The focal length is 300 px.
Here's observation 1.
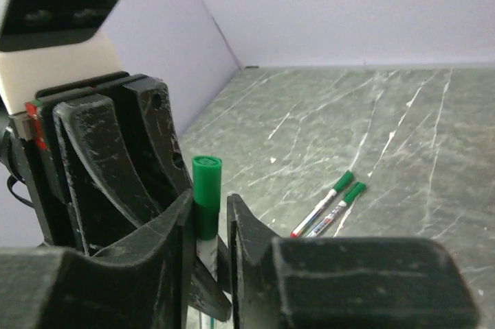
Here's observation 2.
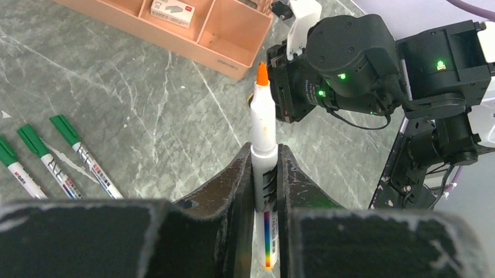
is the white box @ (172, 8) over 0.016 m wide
Yep.
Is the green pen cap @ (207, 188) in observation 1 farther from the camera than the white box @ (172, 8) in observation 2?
Nope.
